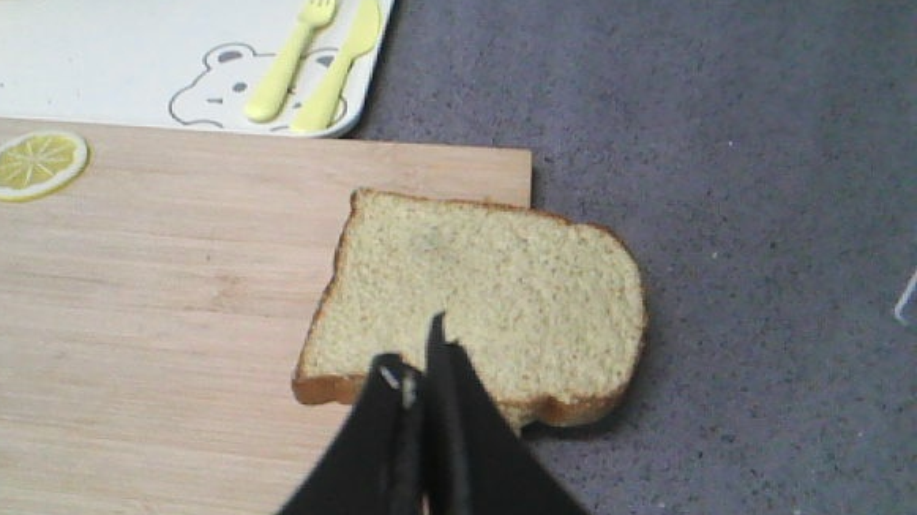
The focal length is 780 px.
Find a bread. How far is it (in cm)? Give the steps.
Pixel: (540, 293)
Edges: (324, 295), (643, 332)
Apparent size = sqrt((643 - 324)^2 + (332 - 295)^2) = 321 px
Real size: about 13.8 cm
Depth = focal length * real size / apparent size = 780 * 13.8 / 321 = 33.5 cm
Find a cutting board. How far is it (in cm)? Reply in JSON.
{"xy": [108, 326], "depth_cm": 36.2}
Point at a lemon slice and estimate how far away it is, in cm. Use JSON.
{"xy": [30, 166], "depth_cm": 43.9}
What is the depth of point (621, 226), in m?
0.42
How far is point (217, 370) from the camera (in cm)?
34.3
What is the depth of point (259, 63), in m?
0.53
